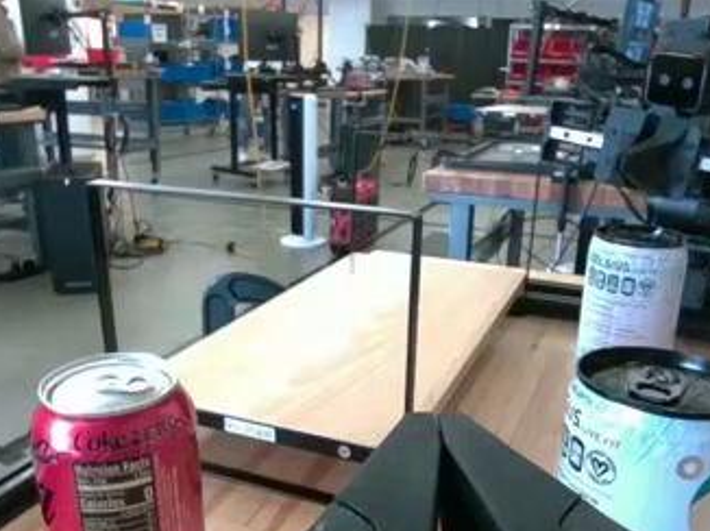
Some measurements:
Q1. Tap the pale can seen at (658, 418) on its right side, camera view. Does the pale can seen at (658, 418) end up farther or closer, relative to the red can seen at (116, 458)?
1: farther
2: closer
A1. 2

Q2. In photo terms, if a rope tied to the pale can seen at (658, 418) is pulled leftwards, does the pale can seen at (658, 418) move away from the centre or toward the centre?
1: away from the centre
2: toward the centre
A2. 2

